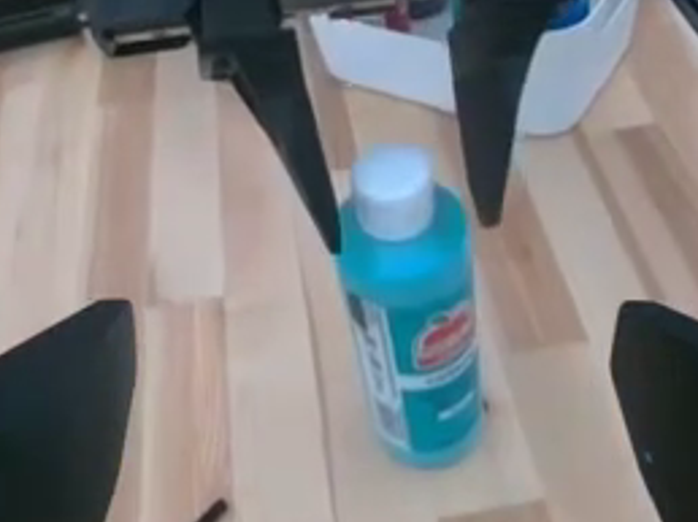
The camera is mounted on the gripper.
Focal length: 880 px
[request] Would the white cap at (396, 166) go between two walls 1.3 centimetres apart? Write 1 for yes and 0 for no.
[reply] 0
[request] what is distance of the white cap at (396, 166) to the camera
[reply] 29 centimetres.
